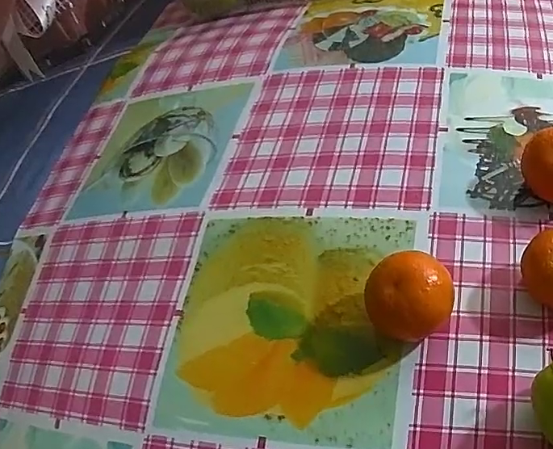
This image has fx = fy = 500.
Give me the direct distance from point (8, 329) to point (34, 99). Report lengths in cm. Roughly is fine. 29
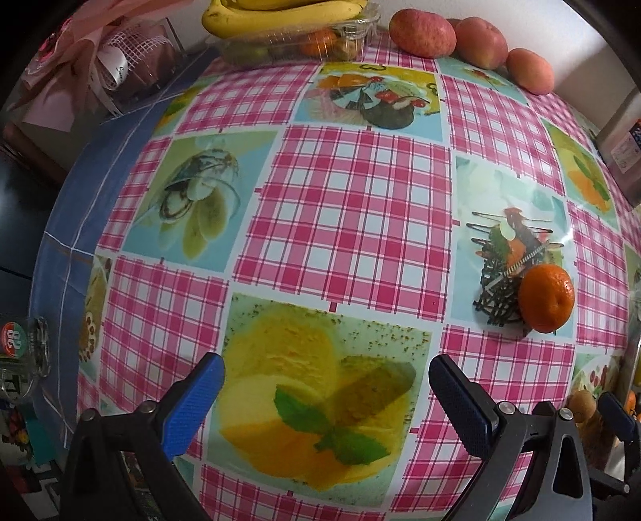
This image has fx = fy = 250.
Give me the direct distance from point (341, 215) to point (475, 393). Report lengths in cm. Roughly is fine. 11
